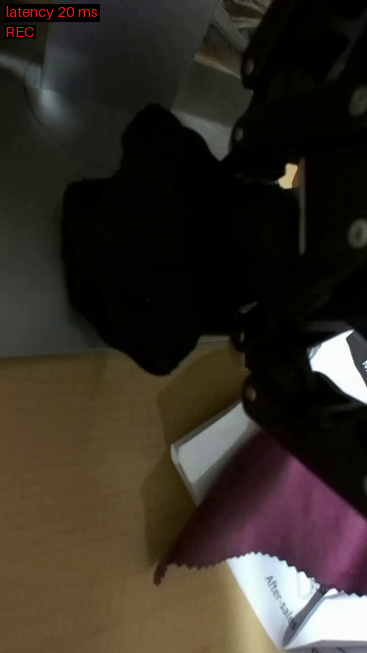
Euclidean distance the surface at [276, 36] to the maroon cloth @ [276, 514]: 0.175m
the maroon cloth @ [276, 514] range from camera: 0.164m
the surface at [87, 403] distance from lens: 0.165m
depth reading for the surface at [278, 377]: 0.114m
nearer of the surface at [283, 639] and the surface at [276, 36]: the surface at [276, 36]
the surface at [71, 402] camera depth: 0.163m
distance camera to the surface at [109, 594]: 0.143m
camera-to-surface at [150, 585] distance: 0.151m
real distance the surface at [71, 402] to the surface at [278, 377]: 0.094m
